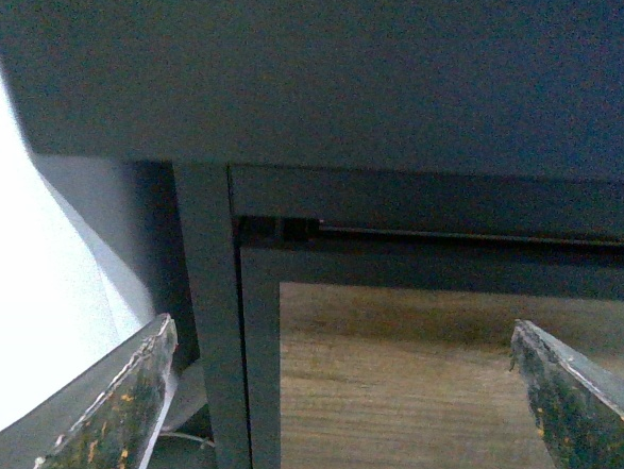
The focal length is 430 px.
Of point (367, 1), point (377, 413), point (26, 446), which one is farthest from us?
point (377, 413)

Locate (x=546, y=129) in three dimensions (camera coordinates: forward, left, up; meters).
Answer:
(0.195, -0.107, 0.048)

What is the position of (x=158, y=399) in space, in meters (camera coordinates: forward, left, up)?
(0.091, 0.033, -0.036)

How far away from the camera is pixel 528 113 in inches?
7.56

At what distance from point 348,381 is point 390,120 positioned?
0.238 metres

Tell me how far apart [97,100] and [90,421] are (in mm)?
176

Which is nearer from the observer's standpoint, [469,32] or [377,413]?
[469,32]

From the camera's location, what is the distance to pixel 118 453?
0.076 m

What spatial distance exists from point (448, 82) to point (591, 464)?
15.6cm

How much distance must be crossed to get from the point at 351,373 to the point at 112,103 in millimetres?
266

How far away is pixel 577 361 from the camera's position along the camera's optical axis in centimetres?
8.3

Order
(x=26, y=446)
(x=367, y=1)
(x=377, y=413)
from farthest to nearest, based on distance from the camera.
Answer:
1. (x=377, y=413)
2. (x=367, y=1)
3. (x=26, y=446)

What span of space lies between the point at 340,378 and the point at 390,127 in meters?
0.231

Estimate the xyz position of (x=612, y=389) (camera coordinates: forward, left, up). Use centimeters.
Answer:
(7.5, -5.4, -2.8)

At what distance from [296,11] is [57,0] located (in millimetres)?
103

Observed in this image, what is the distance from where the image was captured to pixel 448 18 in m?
0.177

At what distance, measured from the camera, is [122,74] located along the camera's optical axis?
0.194 metres

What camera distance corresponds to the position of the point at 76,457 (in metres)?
0.064

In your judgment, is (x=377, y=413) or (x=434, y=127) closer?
(x=434, y=127)

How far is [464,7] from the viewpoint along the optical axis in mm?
175

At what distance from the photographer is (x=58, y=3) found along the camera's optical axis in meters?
0.182

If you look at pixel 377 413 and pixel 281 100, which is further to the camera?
pixel 377 413

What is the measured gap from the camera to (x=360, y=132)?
0.657ft
